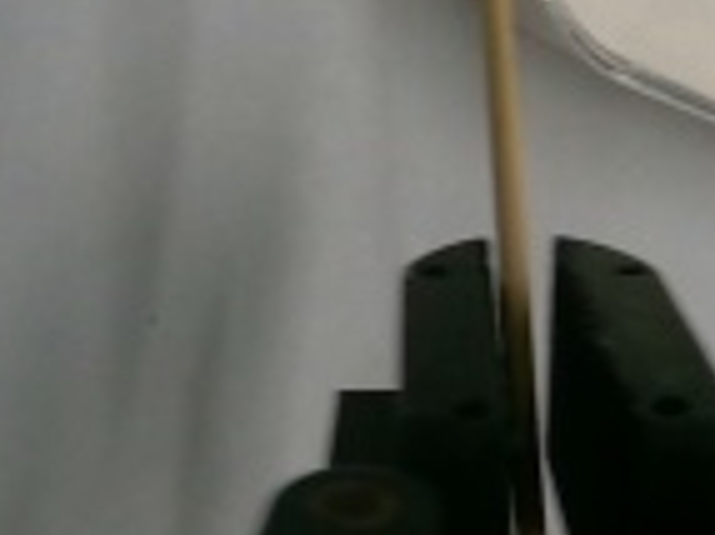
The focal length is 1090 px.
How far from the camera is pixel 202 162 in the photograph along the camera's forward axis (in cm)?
12.0

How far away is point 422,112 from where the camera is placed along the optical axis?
139mm

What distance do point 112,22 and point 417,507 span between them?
0.066 meters

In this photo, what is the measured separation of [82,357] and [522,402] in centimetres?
4.9

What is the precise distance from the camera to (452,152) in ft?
0.470

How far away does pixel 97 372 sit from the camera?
4.51 inches

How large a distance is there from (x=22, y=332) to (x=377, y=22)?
2.21 inches

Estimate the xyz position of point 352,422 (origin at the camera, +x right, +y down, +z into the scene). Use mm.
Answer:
(0, 12, 86)

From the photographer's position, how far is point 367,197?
135 millimetres

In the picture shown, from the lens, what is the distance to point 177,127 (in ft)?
0.386

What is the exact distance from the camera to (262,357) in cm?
12.7

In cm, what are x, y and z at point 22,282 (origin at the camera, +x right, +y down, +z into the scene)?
(-3.3, 0.1, 10.9)

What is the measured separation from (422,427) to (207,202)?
0.052 m

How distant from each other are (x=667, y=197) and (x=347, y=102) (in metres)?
0.067

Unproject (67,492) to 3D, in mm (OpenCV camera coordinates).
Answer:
(-29, 23, 114)

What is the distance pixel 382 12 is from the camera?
0.439ft

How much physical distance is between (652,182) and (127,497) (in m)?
0.096

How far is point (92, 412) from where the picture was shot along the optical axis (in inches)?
4.50
